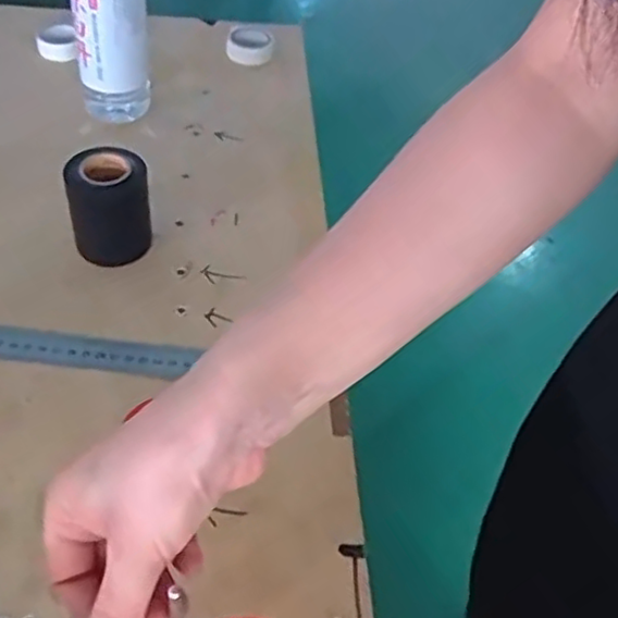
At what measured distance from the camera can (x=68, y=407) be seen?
460 millimetres

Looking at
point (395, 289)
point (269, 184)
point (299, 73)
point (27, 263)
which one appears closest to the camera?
point (395, 289)

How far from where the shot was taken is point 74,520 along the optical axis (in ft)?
0.976

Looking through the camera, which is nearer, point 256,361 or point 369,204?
point 256,361

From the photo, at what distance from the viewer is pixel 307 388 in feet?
0.996

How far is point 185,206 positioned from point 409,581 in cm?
34.3

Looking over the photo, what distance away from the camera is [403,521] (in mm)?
542

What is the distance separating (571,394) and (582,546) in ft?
0.359

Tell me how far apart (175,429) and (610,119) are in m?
0.243

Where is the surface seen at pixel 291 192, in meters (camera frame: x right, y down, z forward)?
(-0.017, -0.106, 0.626)

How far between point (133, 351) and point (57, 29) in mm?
462

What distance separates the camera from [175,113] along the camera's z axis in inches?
27.07

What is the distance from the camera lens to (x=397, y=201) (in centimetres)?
32.4

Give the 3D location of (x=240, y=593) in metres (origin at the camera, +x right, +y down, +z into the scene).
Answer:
(-0.038, 0.154, 0.395)

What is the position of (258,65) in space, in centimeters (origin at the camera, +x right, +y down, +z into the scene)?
(-5.6, -26.7, 75.6)

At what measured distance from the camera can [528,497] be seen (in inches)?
21.42

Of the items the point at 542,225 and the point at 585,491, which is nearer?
the point at 542,225

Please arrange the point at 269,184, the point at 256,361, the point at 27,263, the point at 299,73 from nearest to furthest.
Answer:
the point at 256,361 < the point at 27,263 < the point at 269,184 < the point at 299,73

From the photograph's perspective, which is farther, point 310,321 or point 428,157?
point 428,157

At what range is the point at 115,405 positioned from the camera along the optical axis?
463 mm

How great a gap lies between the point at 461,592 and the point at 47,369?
33.4 centimetres

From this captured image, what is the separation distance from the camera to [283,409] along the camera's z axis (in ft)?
0.982
